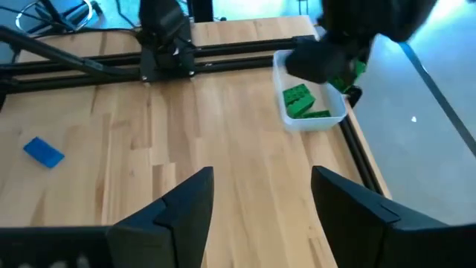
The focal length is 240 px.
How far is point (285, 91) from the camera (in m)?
0.551
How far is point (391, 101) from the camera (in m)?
1.695
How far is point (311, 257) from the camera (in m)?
0.413
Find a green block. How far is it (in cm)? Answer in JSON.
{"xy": [296, 92], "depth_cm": 54.5}
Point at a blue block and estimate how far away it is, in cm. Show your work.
Location: (37, 148)
Edge pixels: (28, 142), (57, 162)
Size in pixels = sqrt((57 - 28)^2 + (162 - 142)^2) = 35 px
Actual size ≈ 6.8 cm
Depth = focal length * actual size / size in pixels = 240 * 6.8 / 35 = 46.6 cm
